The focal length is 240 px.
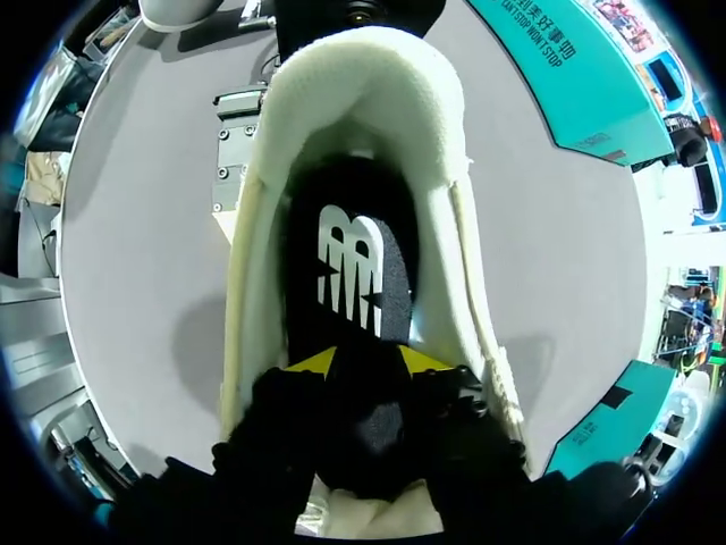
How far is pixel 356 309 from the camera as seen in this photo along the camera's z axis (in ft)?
0.34

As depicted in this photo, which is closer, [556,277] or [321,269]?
[321,269]

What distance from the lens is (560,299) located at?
17.8 cm

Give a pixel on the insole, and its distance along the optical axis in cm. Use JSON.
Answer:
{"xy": [356, 262], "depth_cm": 10.4}

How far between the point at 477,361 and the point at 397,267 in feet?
0.17

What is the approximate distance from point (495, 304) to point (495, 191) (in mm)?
90

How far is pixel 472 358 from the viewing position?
77 millimetres

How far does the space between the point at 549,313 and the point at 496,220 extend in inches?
4.26

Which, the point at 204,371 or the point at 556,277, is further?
the point at 556,277

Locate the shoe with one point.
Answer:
(255,288)

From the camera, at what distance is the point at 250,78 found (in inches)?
5.58

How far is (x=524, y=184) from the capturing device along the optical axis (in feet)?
0.57

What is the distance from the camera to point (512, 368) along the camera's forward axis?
169 mm

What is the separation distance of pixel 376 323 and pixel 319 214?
0.05 meters

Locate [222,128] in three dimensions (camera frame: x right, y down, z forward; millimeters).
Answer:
(-73, -66, 91)

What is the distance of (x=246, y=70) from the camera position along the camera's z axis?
0.462ft

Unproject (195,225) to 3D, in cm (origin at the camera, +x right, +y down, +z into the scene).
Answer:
(-12.1, -2.5, 13.7)

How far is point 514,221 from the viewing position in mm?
170

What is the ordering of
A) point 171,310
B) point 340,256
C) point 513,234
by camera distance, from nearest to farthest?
point 340,256
point 171,310
point 513,234
